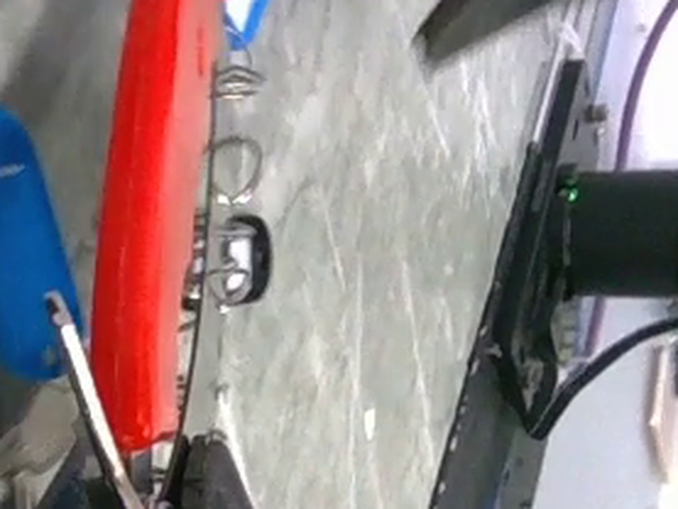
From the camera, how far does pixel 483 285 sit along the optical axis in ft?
1.51

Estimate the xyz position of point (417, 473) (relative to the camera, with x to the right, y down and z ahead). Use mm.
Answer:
(28, 81, 393)

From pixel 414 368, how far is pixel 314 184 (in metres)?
0.11

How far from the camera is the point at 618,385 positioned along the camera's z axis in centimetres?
76.5

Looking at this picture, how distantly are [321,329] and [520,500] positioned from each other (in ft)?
0.79

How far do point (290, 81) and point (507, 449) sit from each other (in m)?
0.26

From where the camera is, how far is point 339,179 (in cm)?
32.2

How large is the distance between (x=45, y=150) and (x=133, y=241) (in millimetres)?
101

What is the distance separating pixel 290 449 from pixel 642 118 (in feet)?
1.82

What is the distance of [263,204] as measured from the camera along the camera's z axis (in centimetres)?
27.9

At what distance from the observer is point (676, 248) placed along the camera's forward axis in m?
0.51

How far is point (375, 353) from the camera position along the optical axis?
350 mm

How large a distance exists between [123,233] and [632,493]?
0.80m

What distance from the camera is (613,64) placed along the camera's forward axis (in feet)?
2.23

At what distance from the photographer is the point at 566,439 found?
2.033 feet

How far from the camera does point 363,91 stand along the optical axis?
33.7cm

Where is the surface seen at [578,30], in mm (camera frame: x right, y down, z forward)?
(131, -124, 620)

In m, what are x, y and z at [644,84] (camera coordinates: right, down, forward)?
(0.214, -0.119, 0.794)
